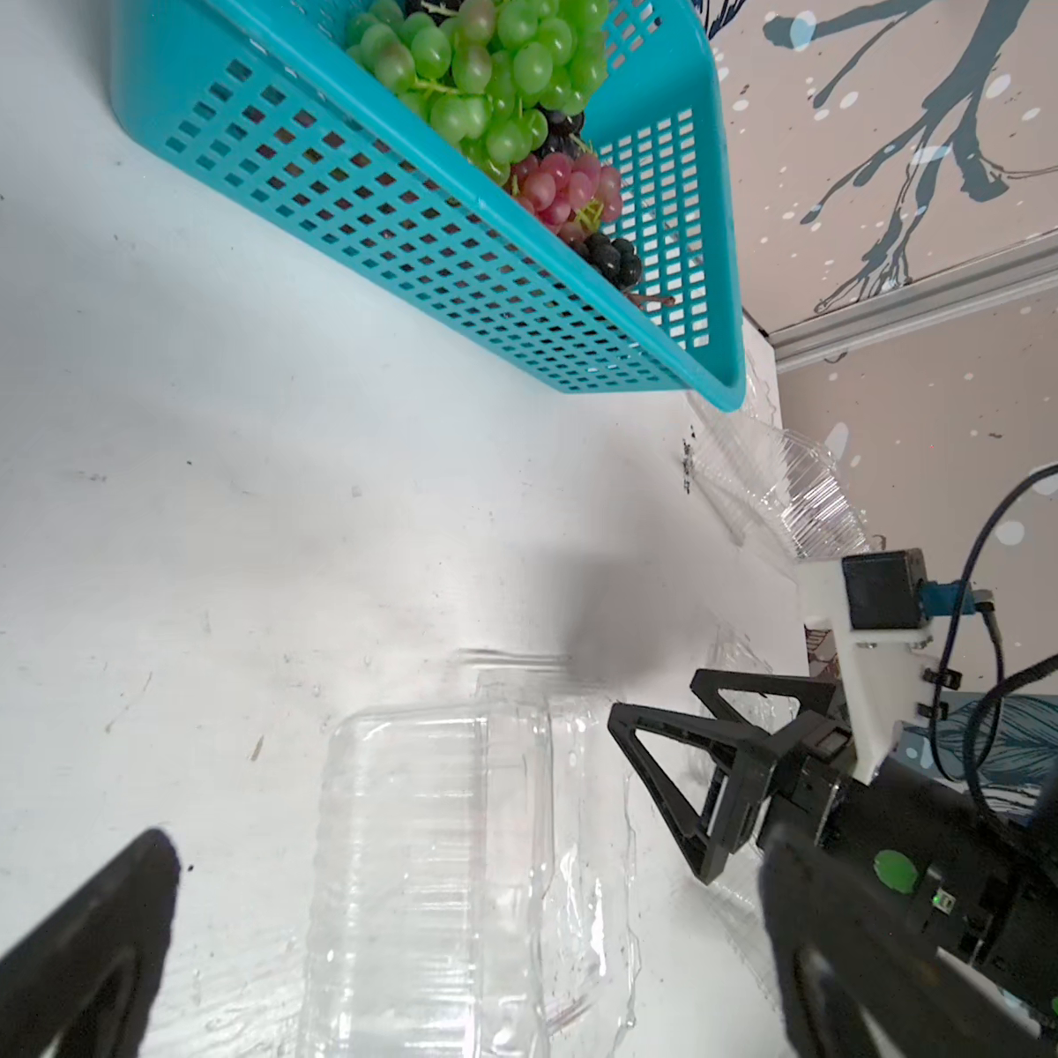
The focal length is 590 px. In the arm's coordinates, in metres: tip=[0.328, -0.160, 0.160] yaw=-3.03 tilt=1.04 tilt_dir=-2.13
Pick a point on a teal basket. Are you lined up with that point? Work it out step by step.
Teal basket: at (242, 93)
Going straight down, the gripper lands at: (138, 774)
Offset right in the picture ~ -0.020 m, after correcting for the viewing angle (in raw pixels, the point is right of the landing spot)
Offset up in the picture ~ 0.184 m
Picture right, in the arm's axes = (cos(yaw), sin(yaw)) = (cos(-3.03), sin(-3.03)) = (-0.994, -0.111)
Picture up, in the arm's axes = (-sin(yaw), cos(yaw)) = (0.111, -0.994)
Move = offset right * picture right + offset up * picture up = -0.020 * (-0.994, -0.111) + 0.184 * (0.111, -0.994) = (0.040, -0.181) m
New position = tip + move = (0.328, -0.160) + (0.040, -0.181) = (0.368, -0.341) m
Length of the move = sqrt(0.040**2 + (-0.181)**2) = 0.185 m
Lined up (within 0.02 m)? 0.185 >= 0.02, so no
